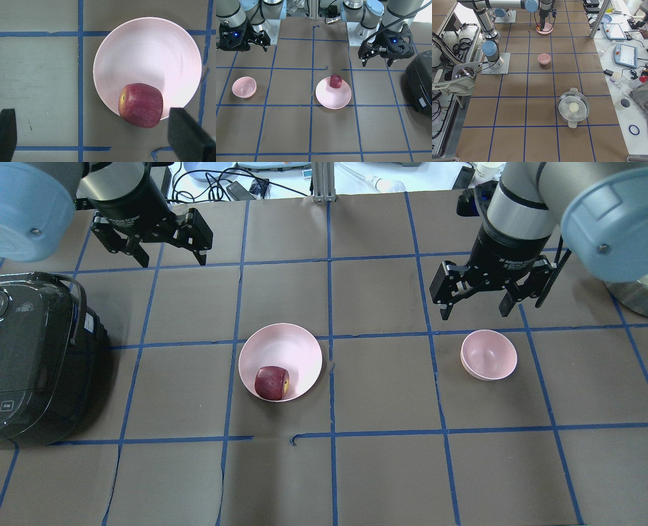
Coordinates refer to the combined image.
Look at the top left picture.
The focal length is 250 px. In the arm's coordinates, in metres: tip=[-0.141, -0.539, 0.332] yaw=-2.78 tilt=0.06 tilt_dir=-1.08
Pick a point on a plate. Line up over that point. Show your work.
Plate: pixel (156, 54)
Spot straight below the gripper: (84, 48)
Error right in the picture: about 0.135 m
Error up in the picture: about -0.013 m
Picture right, in the arm's axes = (cos(yaw), sin(yaw)) = (cos(-2.78), sin(-2.78)) = (-0.935, -0.354)
Picture up, in the arm's axes = (-sin(yaw), cos(yaw)) = (0.354, -0.935)
Move = error right * picture right + error up * picture up = 0.135 * (-0.935, -0.354) + (-0.013) * (0.354, -0.935) = (-0.131, -0.036) m
Goal = tip + move = (-0.141, -0.539) + (-0.131, -0.036) = (-0.272, -0.575) m
Distance to move = sqrt((-0.131)^2 + (-0.036)^2) = 0.136 m
Lined up before the move (within 0.02 m)? 0.136 >= 0.02, so no
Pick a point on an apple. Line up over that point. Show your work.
Apple: pixel (141, 105)
Spot straight below the gripper: (84, 48)
Error right in the picture: about 0.094 m
Error up in the picture: about -0.088 m
Picture right, in the arm's axes = (cos(yaw), sin(yaw)) = (cos(-2.78), sin(-2.78)) = (-0.935, -0.354)
Picture up, in the arm's axes = (-sin(yaw), cos(yaw)) = (0.354, -0.935)
Move = error right * picture right + error up * picture up = 0.094 * (-0.935, -0.354) + (-0.088) * (0.354, -0.935) = (-0.119, 0.049) m
Goal = tip + move = (-0.141, -0.539) + (-0.119, 0.049) = (-0.260, -0.490) m
Distance to move = sqrt((-0.119)^2 + 0.049^2) = 0.129 m
Lined up before the move (within 0.02 m)? 0.129 >= 0.02, so no
